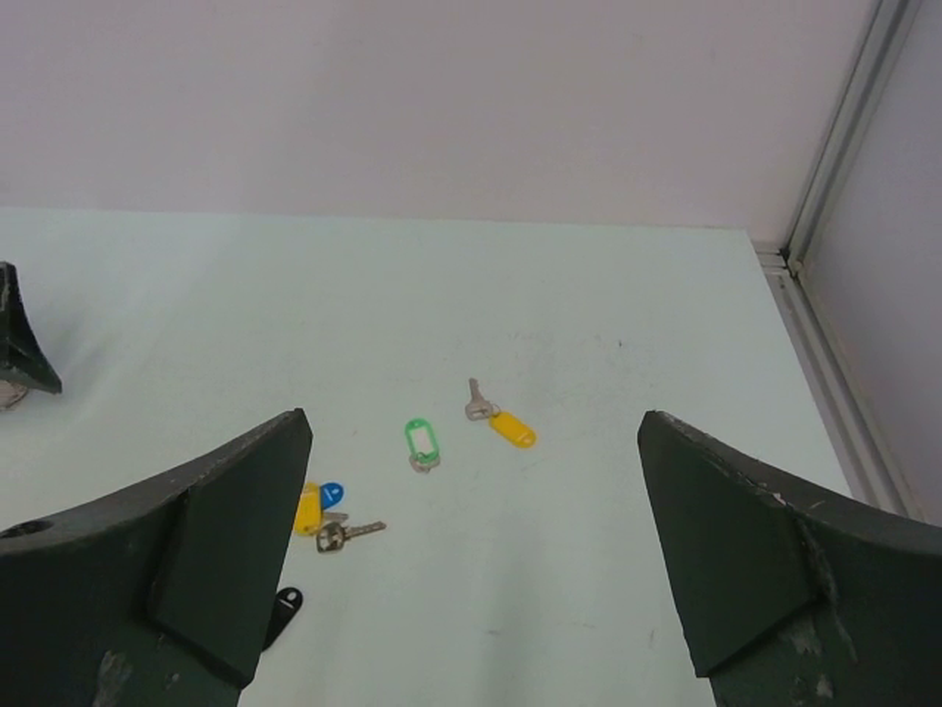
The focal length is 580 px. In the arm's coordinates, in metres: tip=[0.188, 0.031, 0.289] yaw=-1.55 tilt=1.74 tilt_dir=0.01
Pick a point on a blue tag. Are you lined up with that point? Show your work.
Blue tag: pixel (331, 492)
Going straight down, the gripper lands: below the image
Gap right in the image ≈ -0.133 m
Gap up in the image ≈ 0.177 m
Image right, in the arm's axes = (cos(yaw), sin(yaw)) = (cos(-1.55), sin(-1.55)) = (0.021, -1.000)
Image up, in the arm's axes = (-sin(yaw), cos(yaw)) = (1.000, 0.021)
Move = gap right * image right + gap up * image up = -0.133 * (0.021, -1.000) + 0.177 * (1.000, 0.021) = (0.174, 0.137) m
New position = tip + move = (0.188, 0.031) + (0.174, 0.137) = (0.362, 0.168) m
Length of the move = sqrt(0.174^2 + 0.137^2) = 0.221 m
Lined up (within 0.02 m)? 0.221 >= 0.02, so no
